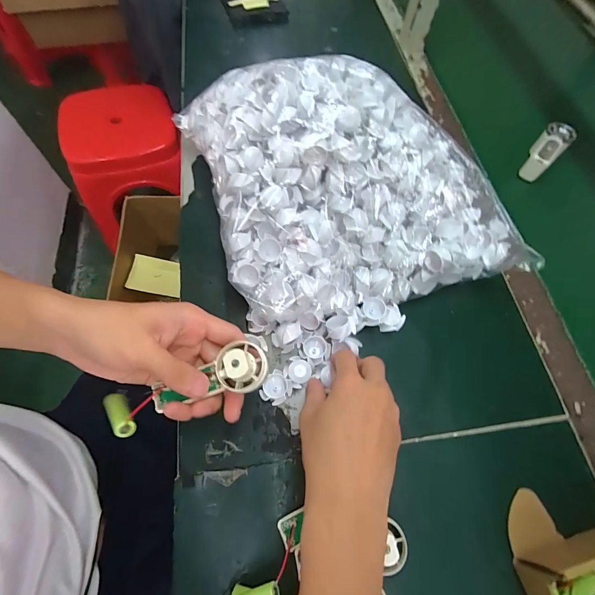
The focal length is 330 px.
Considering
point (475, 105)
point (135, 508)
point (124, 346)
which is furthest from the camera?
point (475, 105)

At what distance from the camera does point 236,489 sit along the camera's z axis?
30.1 cm

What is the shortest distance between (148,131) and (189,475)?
933mm

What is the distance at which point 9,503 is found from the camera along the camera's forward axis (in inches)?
11.29

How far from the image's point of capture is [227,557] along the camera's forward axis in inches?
11.11

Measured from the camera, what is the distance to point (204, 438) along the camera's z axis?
12.61 inches

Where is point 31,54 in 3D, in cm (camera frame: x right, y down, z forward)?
(-119.4, -109.1, 146.3)

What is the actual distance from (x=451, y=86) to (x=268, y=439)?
788mm

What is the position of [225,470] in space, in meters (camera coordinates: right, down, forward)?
(-0.067, 0.163, 0.307)

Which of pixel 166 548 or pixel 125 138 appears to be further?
pixel 125 138

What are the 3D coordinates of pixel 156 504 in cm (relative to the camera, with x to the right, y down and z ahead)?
(-18.2, 26.7, 42.0)

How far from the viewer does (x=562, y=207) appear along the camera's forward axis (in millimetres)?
586

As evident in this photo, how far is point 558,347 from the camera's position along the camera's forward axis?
1.206 ft

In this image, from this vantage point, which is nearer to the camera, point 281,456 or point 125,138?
point 281,456

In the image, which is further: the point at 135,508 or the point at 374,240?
the point at 135,508

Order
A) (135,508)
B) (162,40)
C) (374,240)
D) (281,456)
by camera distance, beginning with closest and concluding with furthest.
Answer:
(281,456) → (374,240) → (135,508) → (162,40)

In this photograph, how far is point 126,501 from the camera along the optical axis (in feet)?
1.377

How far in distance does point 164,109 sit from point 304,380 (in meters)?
0.959

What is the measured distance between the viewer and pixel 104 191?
881mm

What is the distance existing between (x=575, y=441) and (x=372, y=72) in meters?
0.442

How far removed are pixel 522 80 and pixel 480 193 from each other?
1.720 ft

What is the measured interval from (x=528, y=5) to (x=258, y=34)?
638mm

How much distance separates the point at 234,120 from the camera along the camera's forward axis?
352 millimetres
